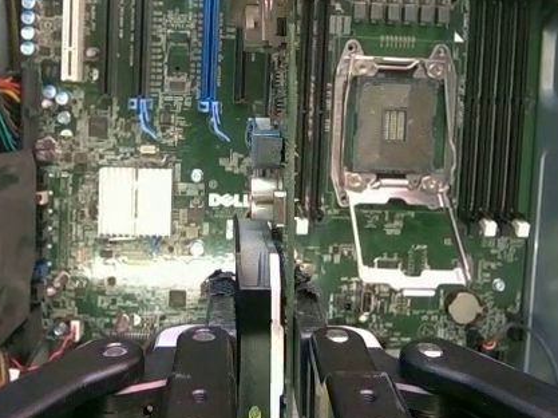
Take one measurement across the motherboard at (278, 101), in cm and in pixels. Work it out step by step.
True size ≈ 30.5 cm
Opposite edges: (41, 96), (534, 108)
Apparent size = √((534 - 41)² + (108 - 96)²) = 493 px
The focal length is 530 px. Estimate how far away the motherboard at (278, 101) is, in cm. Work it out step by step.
Depth = focal length · true size / apparent size = 530 · 30.5 / 493 = 32.8 cm
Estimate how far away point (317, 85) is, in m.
0.323
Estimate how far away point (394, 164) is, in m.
0.326
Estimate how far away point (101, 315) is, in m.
0.329
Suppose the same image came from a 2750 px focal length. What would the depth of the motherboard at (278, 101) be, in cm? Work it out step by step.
Depth = focal length · true size / apparent size = 2750 · 30.5 / 493 = 170.1 cm
